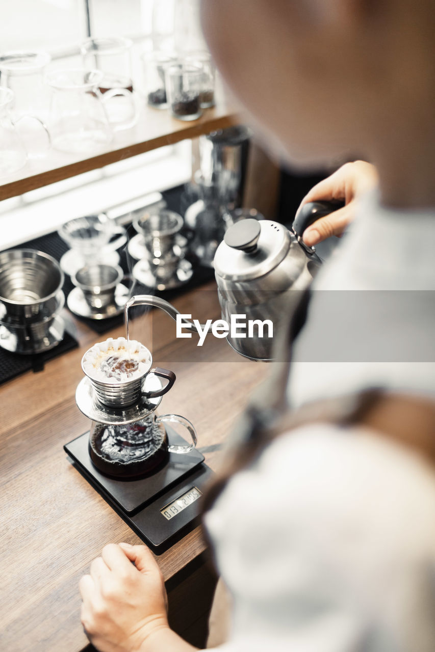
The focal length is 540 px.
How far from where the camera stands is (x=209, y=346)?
128 cm

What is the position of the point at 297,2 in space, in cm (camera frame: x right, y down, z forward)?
(5, -20, 33)

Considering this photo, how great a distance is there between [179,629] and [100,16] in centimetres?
154

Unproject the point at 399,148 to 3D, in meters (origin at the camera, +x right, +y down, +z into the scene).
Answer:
(0.12, -0.12, 0.36)

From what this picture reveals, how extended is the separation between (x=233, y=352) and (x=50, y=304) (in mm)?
421

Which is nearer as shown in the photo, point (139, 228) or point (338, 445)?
point (338, 445)

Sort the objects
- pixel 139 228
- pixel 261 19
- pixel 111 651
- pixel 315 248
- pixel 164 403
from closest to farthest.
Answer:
pixel 261 19, pixel 111 651, pixel 315 248, pixel 164 403, pixel 139 228

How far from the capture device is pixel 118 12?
1564 mm

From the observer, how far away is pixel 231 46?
38 centimetres

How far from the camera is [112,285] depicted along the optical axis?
51.0 inches

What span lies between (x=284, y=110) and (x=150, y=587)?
2.10 feet

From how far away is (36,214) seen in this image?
1.58 m

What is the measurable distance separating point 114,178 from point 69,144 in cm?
72

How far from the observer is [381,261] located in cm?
42

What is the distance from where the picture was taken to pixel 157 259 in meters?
1.41

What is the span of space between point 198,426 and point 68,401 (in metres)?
0.27

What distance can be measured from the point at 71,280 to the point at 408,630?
3.89ft

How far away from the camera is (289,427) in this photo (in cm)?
41

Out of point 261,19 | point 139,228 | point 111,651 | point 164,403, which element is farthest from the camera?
point 139,228

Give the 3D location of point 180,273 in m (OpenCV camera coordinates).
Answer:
(-0.10, -0.14, 1.44)

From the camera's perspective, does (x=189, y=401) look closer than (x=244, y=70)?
No

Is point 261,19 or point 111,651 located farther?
point 111,651

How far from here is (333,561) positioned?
0.37 meters
